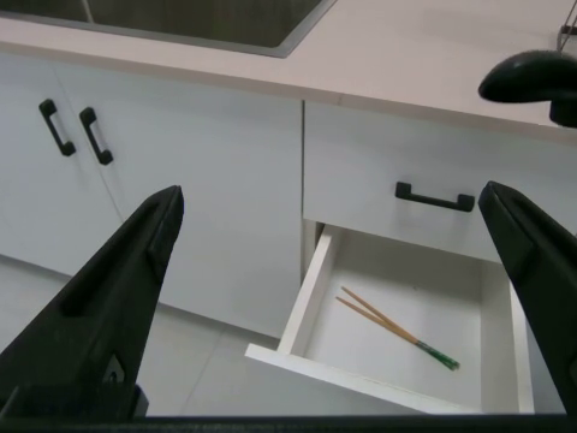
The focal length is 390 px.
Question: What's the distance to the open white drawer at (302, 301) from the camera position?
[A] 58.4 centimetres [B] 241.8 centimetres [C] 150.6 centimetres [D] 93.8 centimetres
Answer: [A] 58.4 centimetres

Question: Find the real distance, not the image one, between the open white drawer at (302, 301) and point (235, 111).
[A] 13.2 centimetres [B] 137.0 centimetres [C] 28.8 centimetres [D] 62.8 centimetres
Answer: [C] 28.8 centimetres

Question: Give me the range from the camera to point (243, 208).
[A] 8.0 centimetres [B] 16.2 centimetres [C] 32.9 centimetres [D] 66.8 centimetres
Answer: [D] 66.8 centimetres

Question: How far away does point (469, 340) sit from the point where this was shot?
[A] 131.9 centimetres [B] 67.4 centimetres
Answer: [B] 67.4 centimetres

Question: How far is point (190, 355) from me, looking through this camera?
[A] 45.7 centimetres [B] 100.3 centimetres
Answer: [B] 100.3 centimetres

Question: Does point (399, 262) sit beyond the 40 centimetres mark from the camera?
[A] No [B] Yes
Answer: [B] Yes

